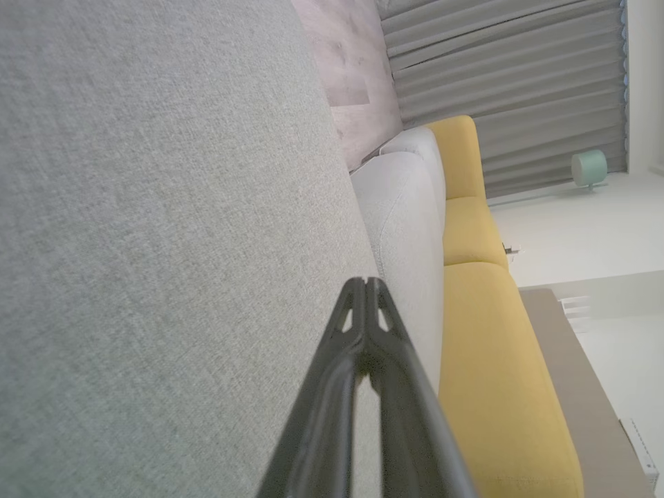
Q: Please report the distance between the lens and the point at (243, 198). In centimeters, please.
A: about 19.4 cm
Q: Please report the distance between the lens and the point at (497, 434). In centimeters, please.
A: about 78.0 cm
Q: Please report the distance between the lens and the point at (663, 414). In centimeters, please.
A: about 118.6 cm
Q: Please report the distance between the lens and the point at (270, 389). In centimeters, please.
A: about 18.5 cm
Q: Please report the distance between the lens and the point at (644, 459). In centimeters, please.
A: about 87.3 cm
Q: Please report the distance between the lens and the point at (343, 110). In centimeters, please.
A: about 166.6 cm
